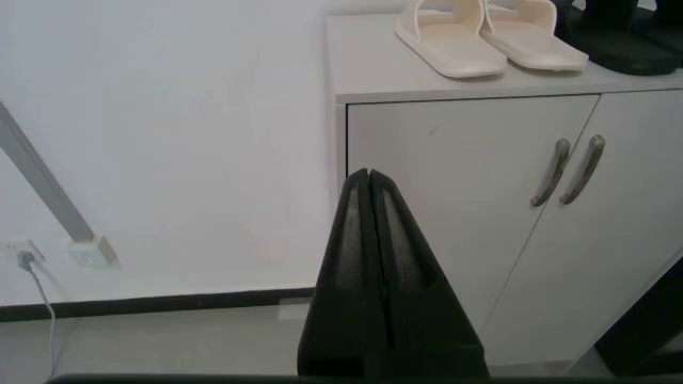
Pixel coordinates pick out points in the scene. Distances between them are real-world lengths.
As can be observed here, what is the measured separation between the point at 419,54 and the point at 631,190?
0.998 ft

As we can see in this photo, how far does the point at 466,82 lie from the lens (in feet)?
1.029

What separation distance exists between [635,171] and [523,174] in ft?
0.456

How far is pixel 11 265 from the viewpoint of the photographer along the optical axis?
0.773m

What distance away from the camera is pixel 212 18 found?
50.3 centimetres

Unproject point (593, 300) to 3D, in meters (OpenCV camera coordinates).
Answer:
(0.422, 0.172, 0.567)

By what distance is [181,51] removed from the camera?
0.526 metres

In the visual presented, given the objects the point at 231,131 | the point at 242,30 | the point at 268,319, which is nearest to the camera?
the point at 242,30

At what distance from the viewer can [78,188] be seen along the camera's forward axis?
0.661 m

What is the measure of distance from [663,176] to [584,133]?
0.480 ft

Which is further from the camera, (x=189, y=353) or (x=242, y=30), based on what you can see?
(x=189, y=353)

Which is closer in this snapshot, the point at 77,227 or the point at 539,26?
the point at 539,26

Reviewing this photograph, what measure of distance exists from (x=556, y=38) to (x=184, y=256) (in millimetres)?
796

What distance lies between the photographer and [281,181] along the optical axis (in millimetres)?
686

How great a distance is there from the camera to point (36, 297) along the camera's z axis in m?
0.851

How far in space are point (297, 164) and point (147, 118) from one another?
0.878ft

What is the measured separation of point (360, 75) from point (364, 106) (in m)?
0.042

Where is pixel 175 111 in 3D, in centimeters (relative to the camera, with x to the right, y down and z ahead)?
(-27.8, -14.4, 58.3)

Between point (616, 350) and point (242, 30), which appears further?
point (616, 350)

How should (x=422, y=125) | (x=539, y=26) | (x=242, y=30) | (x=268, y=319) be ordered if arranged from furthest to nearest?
(x=268, y=319) > (x=242, y=30) > (x=539, y=26) > (x=422, y=125)

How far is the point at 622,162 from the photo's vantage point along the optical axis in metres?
0.379

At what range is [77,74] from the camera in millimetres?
533

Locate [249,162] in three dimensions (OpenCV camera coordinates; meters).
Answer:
(-0.171, -0.064, 0.656)
